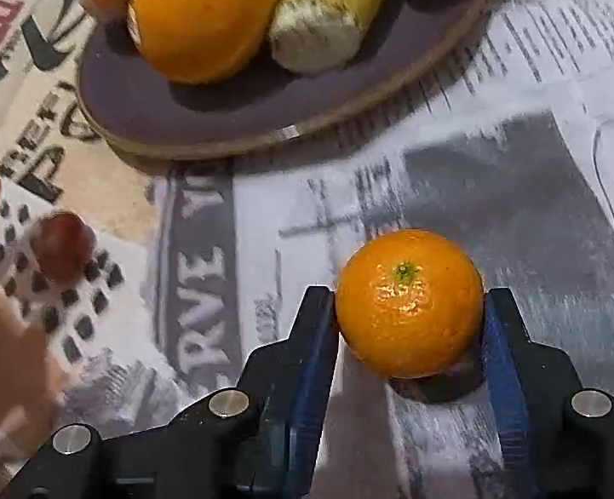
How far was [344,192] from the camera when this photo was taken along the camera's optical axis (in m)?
0.170

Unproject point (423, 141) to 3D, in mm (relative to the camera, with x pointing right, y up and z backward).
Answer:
(38, 35, -169)

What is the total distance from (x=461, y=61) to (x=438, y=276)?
0.109 m

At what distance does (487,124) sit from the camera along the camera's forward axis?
0.165m

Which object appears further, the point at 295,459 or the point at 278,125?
the point at 278,125

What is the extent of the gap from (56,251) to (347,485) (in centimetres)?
12.5

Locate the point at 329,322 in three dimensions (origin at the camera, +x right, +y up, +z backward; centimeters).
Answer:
(0.5, -1.5, -11.1)

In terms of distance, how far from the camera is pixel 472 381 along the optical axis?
0.431 feet

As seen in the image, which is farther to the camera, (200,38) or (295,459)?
(200,38)

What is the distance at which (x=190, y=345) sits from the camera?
155mm

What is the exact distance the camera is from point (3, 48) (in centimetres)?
30.9

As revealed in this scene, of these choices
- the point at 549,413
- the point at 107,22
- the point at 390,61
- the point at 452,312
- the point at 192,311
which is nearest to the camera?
the point at 549,413

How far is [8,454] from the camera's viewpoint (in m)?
0.150

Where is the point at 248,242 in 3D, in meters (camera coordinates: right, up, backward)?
(-0.019, 0.002, -0.169)

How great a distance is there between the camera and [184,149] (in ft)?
0.569

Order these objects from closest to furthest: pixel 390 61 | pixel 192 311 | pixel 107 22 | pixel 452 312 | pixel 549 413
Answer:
pixel 549 413
pixel 452 312
pixel 192 311
pixel 390 61
pixel 107 22

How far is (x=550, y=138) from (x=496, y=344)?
0.292ft

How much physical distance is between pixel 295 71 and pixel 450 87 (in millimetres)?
61

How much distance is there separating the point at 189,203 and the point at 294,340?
9.4 centimetres

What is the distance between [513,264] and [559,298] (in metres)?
0.017

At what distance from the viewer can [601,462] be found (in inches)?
2.45

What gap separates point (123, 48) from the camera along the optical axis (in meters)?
0.238
